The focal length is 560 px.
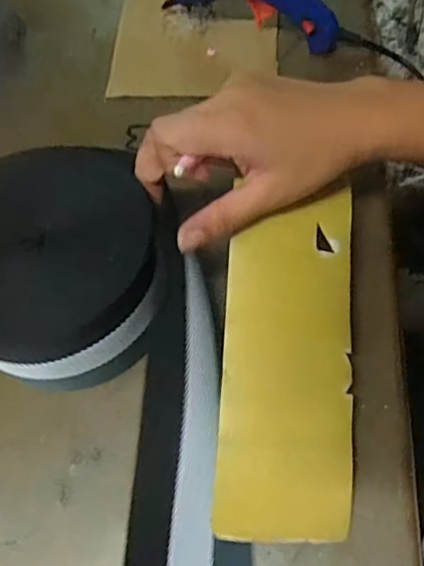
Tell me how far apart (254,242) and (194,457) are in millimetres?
124

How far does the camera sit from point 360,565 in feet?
0.938

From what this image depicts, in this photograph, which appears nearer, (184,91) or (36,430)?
(36,430)

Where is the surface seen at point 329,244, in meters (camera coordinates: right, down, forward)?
(0.072, -0.023, 0.334)

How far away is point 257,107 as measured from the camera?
296mm

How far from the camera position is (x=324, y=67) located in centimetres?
46.0

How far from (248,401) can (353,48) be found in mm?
305

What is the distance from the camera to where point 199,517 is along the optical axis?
28.3 centimetres

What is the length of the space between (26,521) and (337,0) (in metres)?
0.451

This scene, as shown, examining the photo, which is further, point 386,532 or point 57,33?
point 57,33

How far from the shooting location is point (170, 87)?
1.497ft

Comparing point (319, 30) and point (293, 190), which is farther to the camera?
point (319, 30)

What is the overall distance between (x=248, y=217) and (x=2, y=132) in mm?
246

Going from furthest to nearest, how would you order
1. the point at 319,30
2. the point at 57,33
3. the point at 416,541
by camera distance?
1. the point at 57,33
2. the point at 319,30
3. the point at 416,541

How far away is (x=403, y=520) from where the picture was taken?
0.291m

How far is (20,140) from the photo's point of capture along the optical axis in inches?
18.19

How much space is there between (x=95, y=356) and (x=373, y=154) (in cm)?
19.3

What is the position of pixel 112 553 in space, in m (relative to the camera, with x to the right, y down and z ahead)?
(-0.054, 0.149, 0.303)

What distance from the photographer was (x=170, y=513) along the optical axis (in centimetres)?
28.0

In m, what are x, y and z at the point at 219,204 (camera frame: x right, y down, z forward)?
(0.005, -0.042, 0.311)

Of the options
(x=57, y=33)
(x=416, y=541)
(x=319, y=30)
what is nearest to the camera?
(x=416, y=541)

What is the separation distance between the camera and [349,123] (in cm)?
31.2

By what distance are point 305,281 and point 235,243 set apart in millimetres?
47
